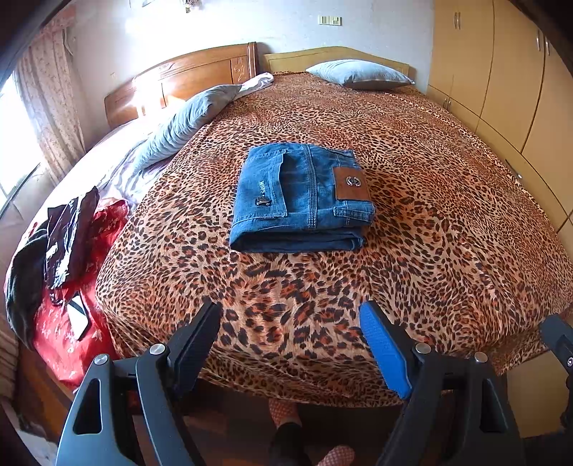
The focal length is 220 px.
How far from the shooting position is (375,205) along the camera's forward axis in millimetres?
393

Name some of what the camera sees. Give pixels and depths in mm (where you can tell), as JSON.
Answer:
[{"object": "jeans", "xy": [304, 197], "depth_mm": 341}, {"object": "grey pillow", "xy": [186, 125]}, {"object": "leopard bedspread", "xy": [430, 215]}]

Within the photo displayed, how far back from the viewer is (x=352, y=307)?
0.927 ft

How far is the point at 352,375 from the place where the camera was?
0.255 metres

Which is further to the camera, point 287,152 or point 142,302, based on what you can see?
point 287,152

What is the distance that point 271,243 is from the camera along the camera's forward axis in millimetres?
339

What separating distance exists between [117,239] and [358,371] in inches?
20.33

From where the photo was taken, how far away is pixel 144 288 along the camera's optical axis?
31.2 centimetres

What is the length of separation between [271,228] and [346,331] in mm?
177

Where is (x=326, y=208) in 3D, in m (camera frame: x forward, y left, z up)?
(0.326, -0.057, 0.052)

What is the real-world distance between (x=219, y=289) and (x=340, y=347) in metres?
0.188

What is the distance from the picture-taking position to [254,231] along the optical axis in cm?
31.9

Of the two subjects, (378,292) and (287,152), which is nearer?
(378,292)

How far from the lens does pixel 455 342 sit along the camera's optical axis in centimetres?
22.9

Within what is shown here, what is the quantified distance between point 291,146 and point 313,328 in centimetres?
33.8

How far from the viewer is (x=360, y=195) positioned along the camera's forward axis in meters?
0.327

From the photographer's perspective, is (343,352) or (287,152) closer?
(343,352)

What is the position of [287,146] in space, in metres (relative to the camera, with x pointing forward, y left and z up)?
(0.421, 0.002, 0.196)
